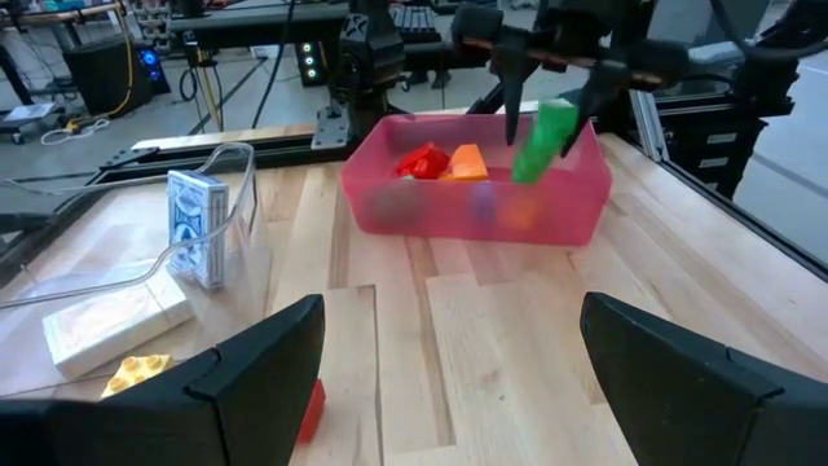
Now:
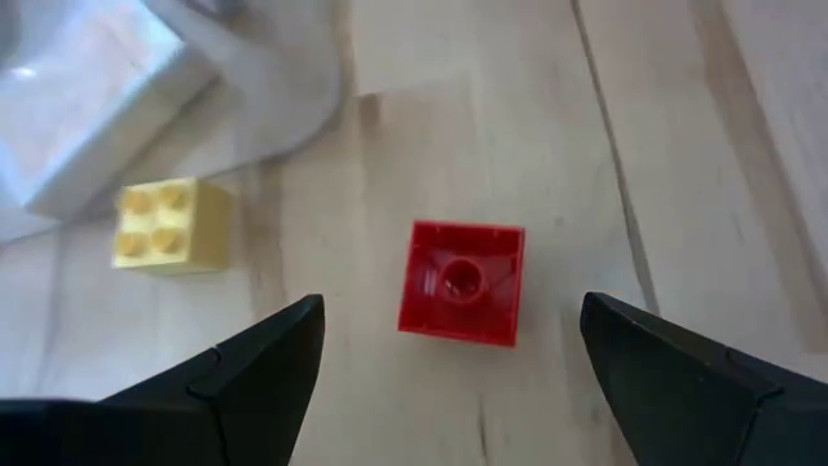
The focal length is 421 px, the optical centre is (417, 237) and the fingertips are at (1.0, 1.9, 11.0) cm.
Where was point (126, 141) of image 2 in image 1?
[136, 337]
